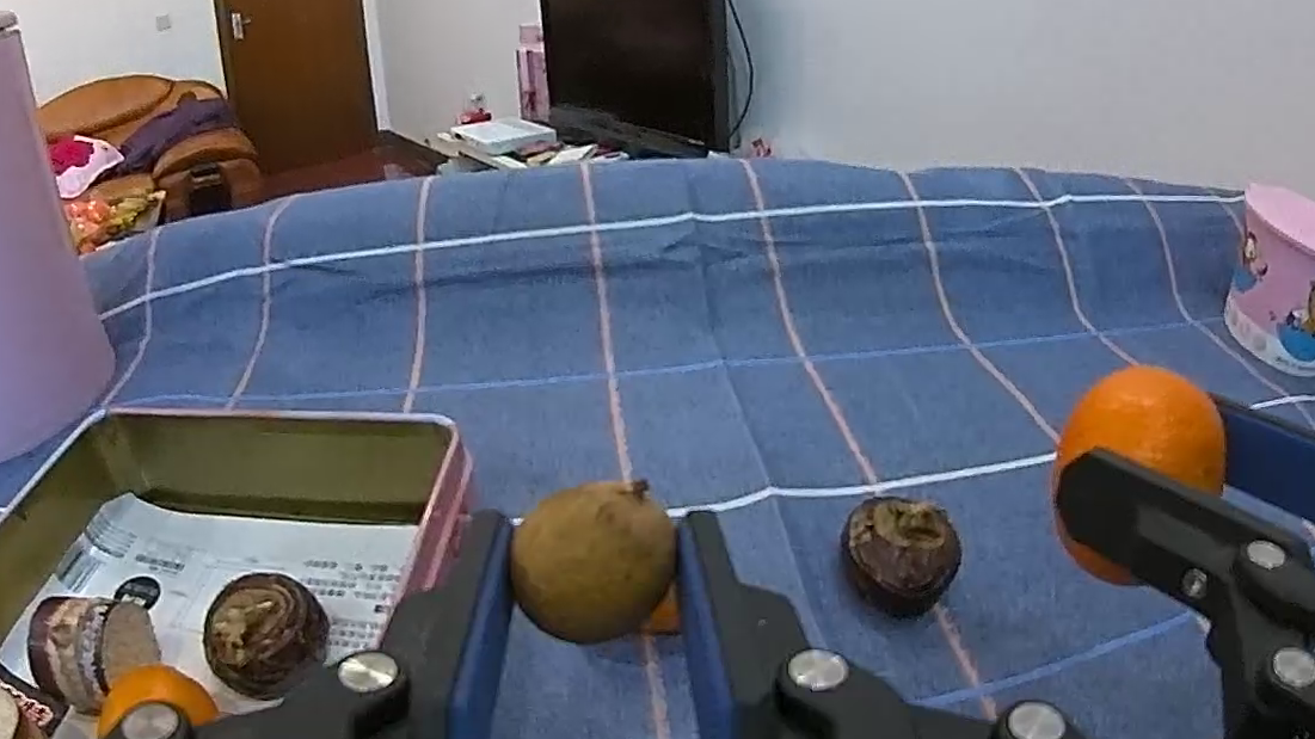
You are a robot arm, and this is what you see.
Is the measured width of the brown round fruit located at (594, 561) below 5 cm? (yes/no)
Yes

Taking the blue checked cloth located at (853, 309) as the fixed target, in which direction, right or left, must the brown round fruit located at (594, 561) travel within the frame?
Right

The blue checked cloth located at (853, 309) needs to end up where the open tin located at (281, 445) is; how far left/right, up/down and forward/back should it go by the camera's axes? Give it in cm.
Left 23.3 cm / down 5.1 cm / back 12.3 cm

